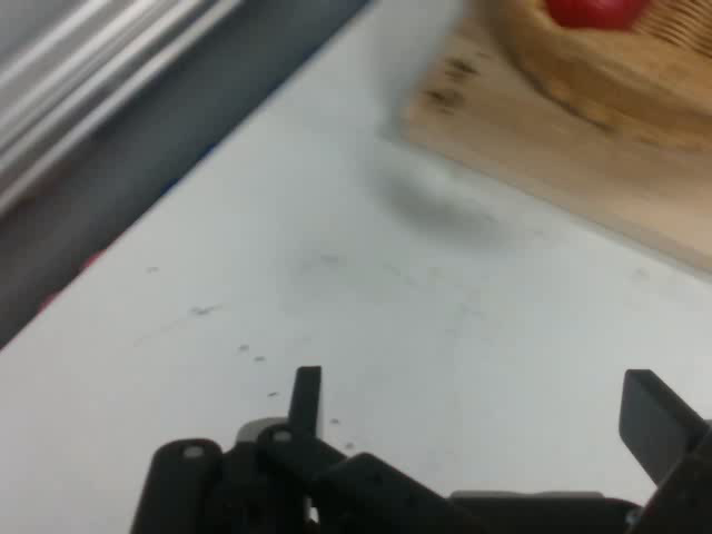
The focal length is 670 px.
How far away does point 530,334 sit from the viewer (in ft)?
1.186

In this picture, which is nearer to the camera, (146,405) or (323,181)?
(146,405)

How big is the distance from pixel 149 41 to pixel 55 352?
185 mm

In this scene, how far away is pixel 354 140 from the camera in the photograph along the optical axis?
40.3 centimetres

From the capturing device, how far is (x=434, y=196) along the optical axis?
390 millimetres

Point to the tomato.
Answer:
[595, 10]

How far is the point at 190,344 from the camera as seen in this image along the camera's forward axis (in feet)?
1.179

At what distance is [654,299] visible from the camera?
0.369m

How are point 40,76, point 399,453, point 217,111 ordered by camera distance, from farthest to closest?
point 217,111 > point 40,76 > point 399,453

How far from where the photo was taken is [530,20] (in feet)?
1.265

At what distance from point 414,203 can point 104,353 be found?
0.619 ft

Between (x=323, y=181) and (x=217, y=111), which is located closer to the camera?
(x=323, y=181)

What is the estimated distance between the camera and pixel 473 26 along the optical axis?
1.393 ft

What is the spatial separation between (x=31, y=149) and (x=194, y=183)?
86 millimetres

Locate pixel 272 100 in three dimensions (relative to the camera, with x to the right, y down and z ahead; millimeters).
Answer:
(-52, -102, 414)

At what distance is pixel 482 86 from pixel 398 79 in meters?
0.051

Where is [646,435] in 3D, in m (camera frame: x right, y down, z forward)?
(0.065, 0.038, 0.153)

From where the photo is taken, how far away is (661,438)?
14.5cm
